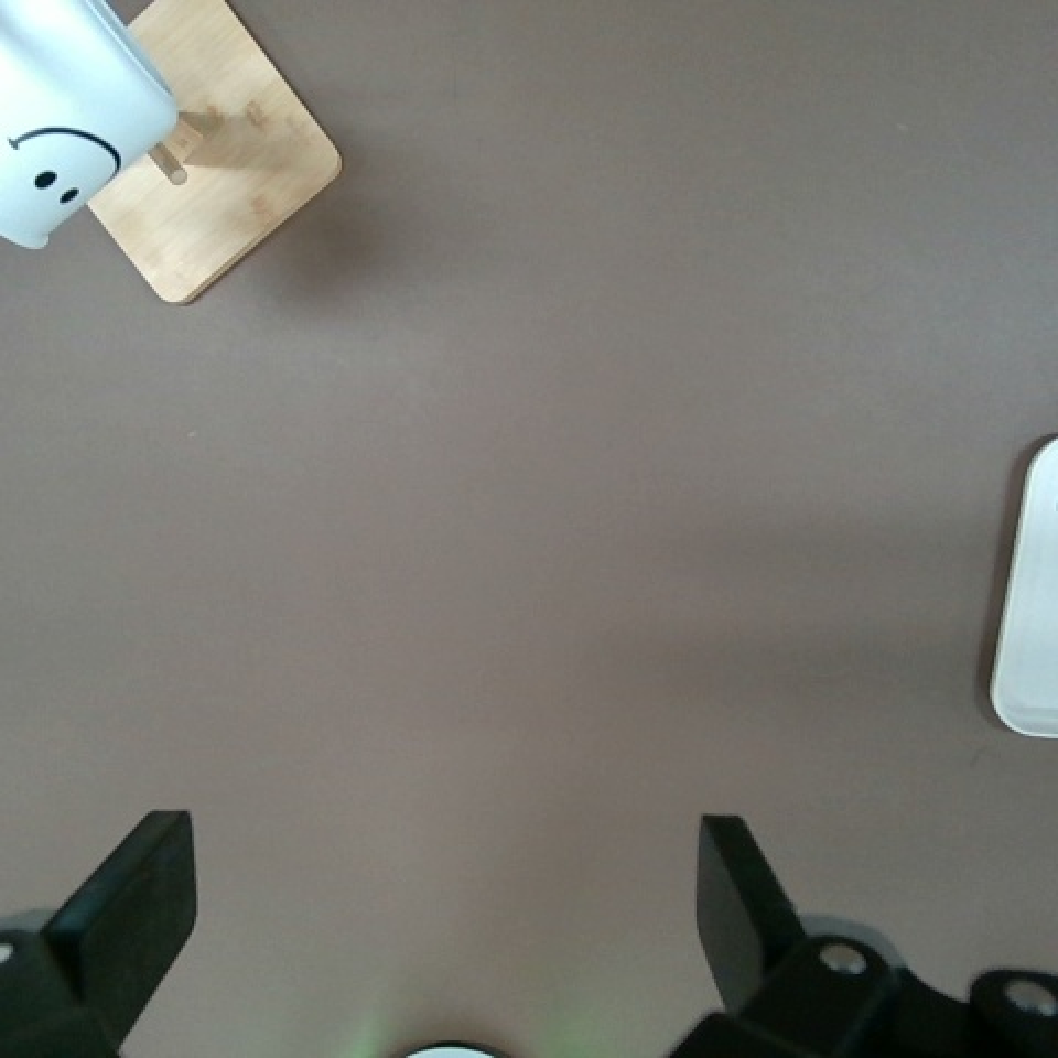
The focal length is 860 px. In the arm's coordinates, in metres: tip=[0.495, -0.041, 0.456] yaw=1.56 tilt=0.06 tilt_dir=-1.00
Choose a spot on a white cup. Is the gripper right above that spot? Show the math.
White cup: at (25, 122)
Spot straight below the gripper: (517, 548)
Error right in the image ~ -0.170 m
Error up in the image ~ 0.201 m
Image right, in the arm's axes = (cos(yaw), sin(yaw)) = (cos(1.56), sin(1.56)) = (0.011, 1.000)
Image up, in the arm's axes = (-sin(yaw), cos(yaw)) = (-1.000, 0.011)
Move = error right * image right + error up * image up = -0.170 * (0.011, 1.000) + 0.201 * (-1.000, 0.011) = (-0.203, -0.168) m
New position = tip + move = (0.495, -0.041) + (-0.203, -0.168) = (0.292, -0.209) m
Length of the move = sqrt((-0.203)**2 + (-0.168)**2) = 0.264 m
Lined up (within 0.02 m)? 0.264 >= 0.02, so no
